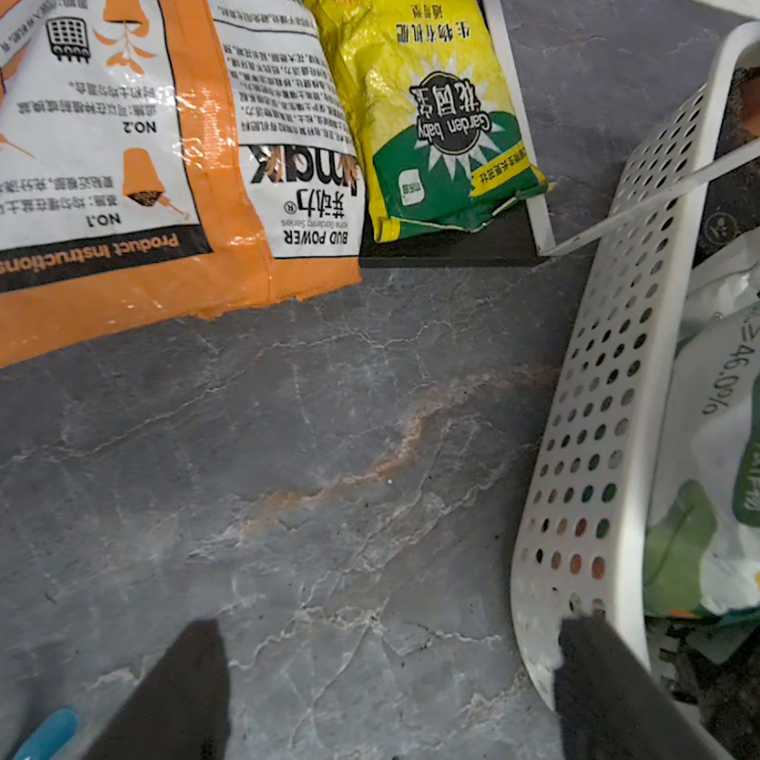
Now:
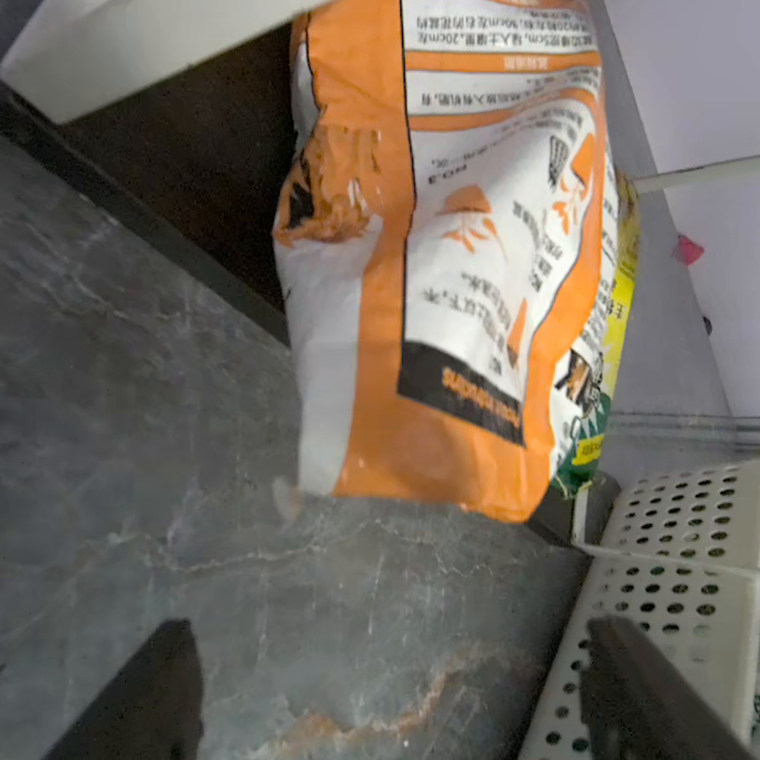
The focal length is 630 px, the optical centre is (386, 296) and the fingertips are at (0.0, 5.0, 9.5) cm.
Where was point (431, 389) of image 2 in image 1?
out of view
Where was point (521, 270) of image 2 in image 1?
[79, 141]
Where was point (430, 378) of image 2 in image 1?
out of view
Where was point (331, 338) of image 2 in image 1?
out of view
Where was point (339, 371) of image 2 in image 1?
out of view
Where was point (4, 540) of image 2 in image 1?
out of view
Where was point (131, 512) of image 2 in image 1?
[23, 437]
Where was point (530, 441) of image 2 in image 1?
[222, 243]
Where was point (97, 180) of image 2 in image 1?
out of view
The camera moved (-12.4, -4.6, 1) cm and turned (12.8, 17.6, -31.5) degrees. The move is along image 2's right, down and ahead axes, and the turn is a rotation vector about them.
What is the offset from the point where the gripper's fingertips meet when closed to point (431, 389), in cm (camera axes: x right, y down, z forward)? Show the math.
Same point in image 1: out of view, so can't triangulate
Estimated depth ~ 10.0 cm
Right of the camera = (x - centre x) * depth / focal length = (431 - 386) * 10.0 / 630 = 0.7 cm
Down from the camera = (y - centre y) * depth / focal length = (389 - 296) * 10.0 / 630 = 1.5 cm
From the fingertips = (right, down, depth) - fingertips = (0.7, 1.5, 10.0) - (0.0, 5.0, 9.5) = (0.7, -3.5, 0.5) cm
Between the fingers? no
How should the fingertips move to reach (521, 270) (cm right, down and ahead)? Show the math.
Same point in image 1: (79, 141)
Lens distortion: small
Without the rotation = (79, 141) rotated by (-12.8, -17.6, 31.5) degrees = (-53, 54)
Parallax in x = -53 - 521 = -574 px
Pixels from centre = -53 - 386 = -439 px
Depth = (focal length * move right - pixels from centre * move ahead) / parallax = (630 * (-12.4) - (-439) * 1) / (-574) = (-7812 - (-439)) / (-574) = -7373 / (-574) = 12.8 cm
Right of the camera = (x - centre x) * depth / focal length = (521 - 386) * 12.8 / 630 = 2.7 cm
Down from the camera = (y - centre y) * depth / focal length = (270 - 296) * 12.8 / 630 = -0.5 cm
From the fingertips = (right, down, depth) - fingertips = (2.7, -0.5, 12.8) - (0.0, 5.0, 9.5) = (2.7, -5.5, 3.3) cm
Between the fingers? no
